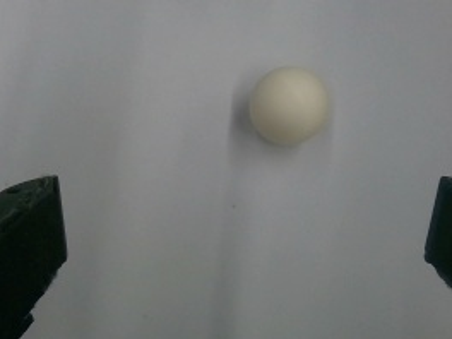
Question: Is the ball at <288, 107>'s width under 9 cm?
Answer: Yes.

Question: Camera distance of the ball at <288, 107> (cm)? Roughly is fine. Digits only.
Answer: 18

